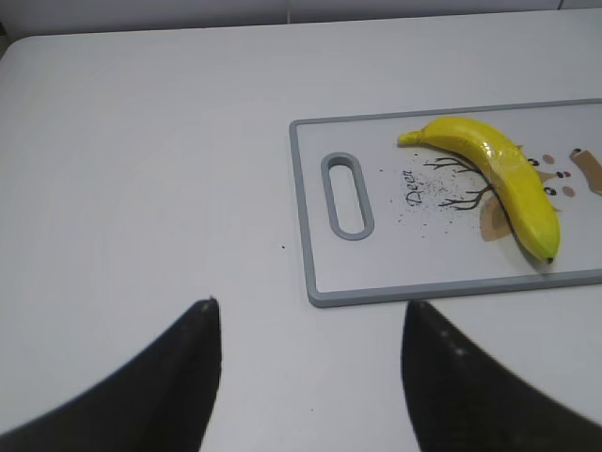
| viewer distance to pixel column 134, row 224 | 43.1 centimeters |
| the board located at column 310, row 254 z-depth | 40.4 centimeters |
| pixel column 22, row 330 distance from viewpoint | 36.5 centimeters |
